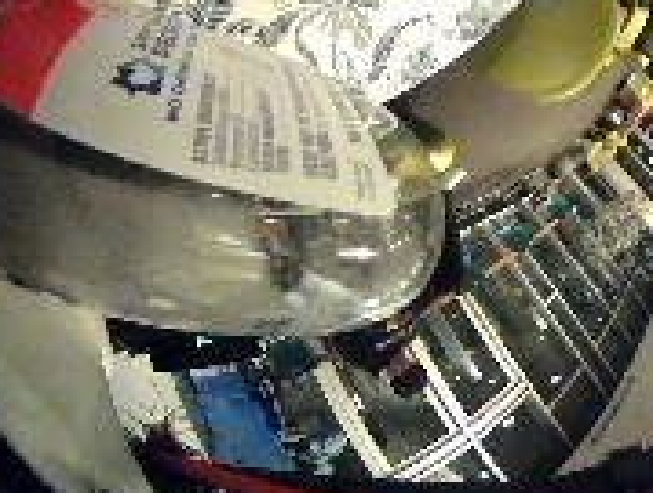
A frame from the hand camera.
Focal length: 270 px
**Question:** Please tell me the depth of point [530, 133] as seen from the camera.
**Answer:** 2.25 m

**Question:** What depth would a depth sensor at the camera report for point [632, 107]?
**Answer:** 1.84 m

**Question:** depth from camera for point [629, 162]
**Answer:** 2.55 m

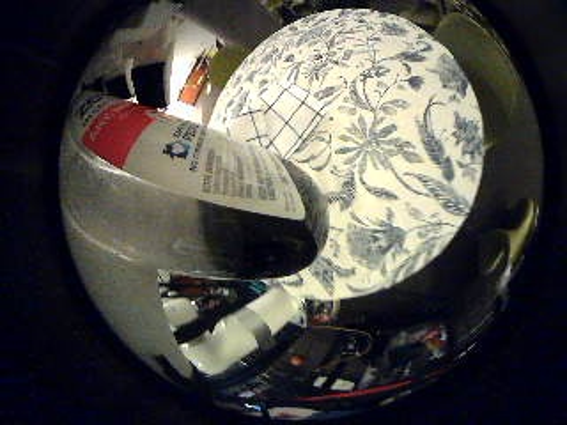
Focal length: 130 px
**Question:** Please tell me the depth of point [254, 61] as seen from the camera.
**Answer:** 0.45 m

**Question:** What depth would a depth sensor at the camera report for point [372, 105]?
**Answer:** 0.20 m

**Question:** depth from camera for point [372, 75]
**Answer:** 0.20 m

